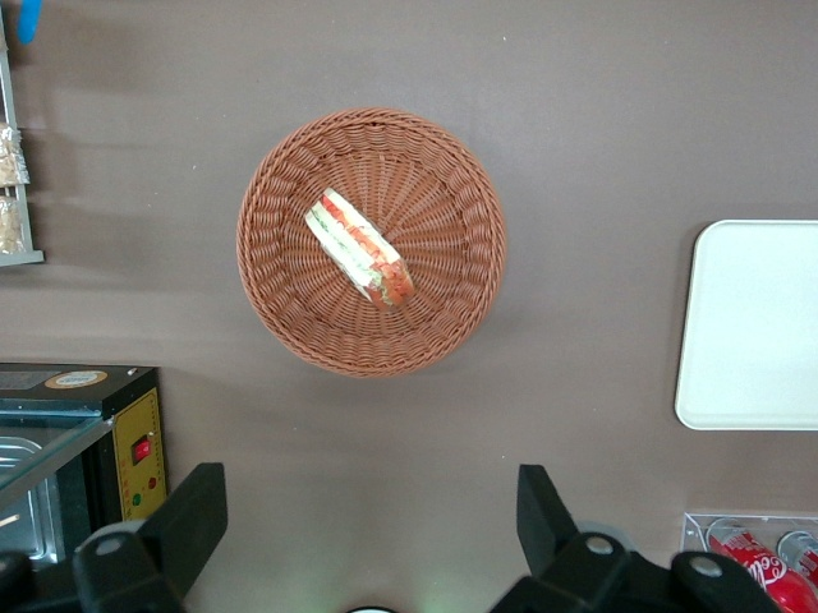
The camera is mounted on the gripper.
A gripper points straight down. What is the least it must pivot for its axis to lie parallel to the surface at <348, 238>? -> 43°
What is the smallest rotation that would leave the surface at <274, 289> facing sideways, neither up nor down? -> 28°
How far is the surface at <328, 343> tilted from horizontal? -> 59°
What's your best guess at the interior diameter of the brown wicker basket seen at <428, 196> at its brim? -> 27.3 cm
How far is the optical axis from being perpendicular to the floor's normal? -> 78°
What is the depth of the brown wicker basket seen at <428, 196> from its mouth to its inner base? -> 4.6 cm
